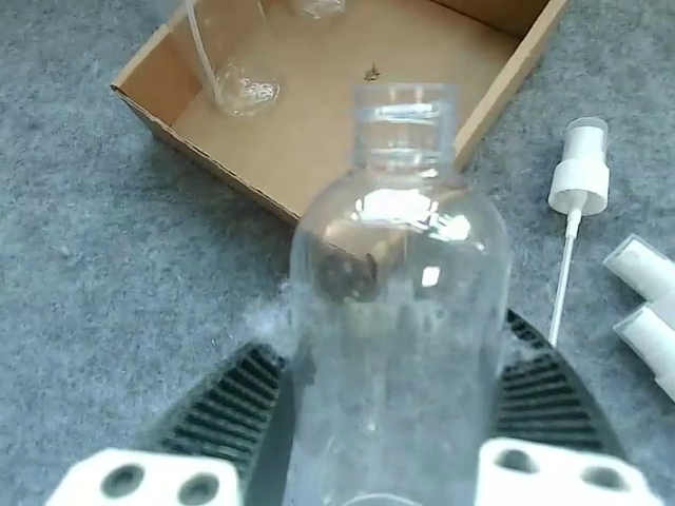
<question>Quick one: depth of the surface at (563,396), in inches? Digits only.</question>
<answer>3.7</answer>
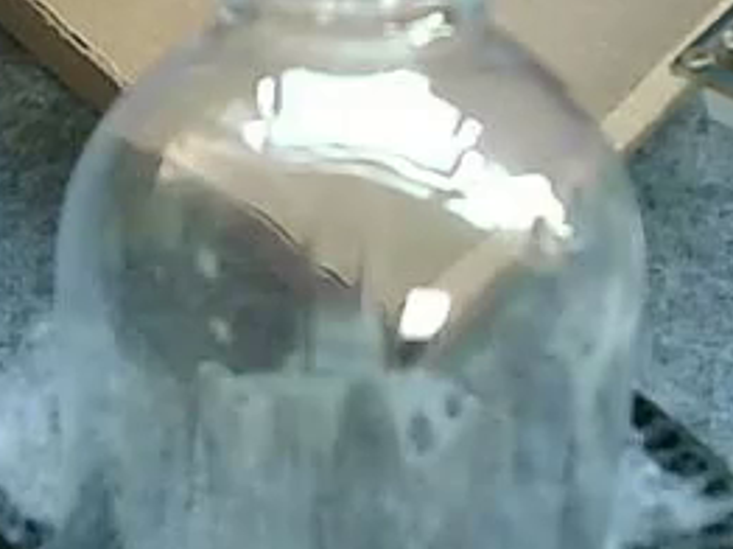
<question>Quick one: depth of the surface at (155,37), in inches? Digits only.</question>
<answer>9.3</answer>
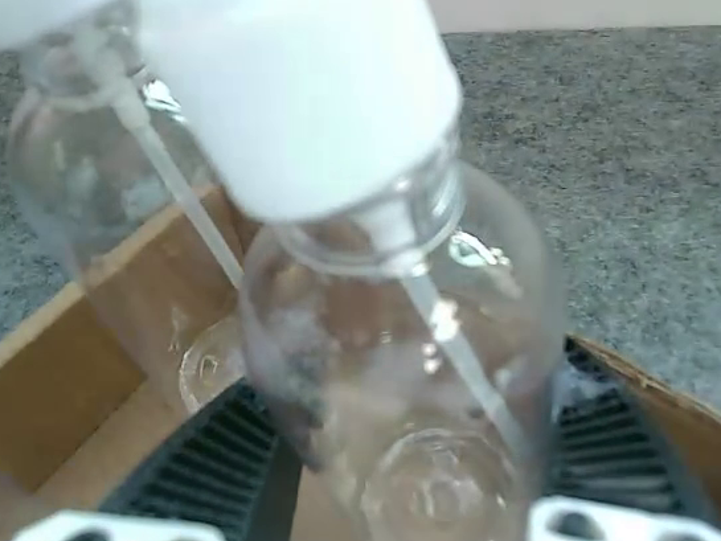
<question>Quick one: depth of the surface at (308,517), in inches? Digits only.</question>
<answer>5.5</answer>
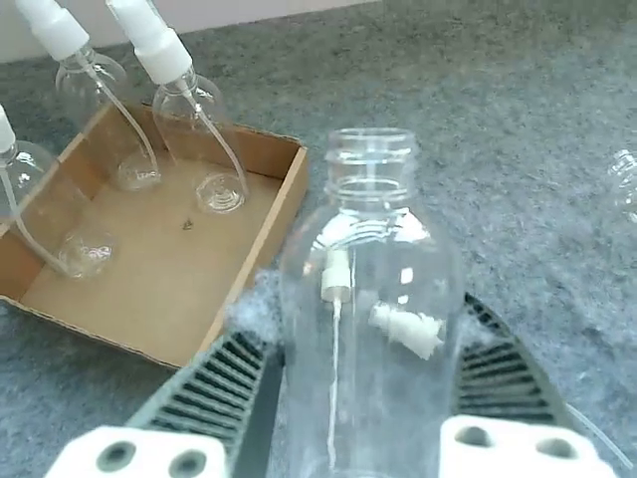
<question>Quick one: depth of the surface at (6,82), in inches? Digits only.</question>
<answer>15.6</answer>
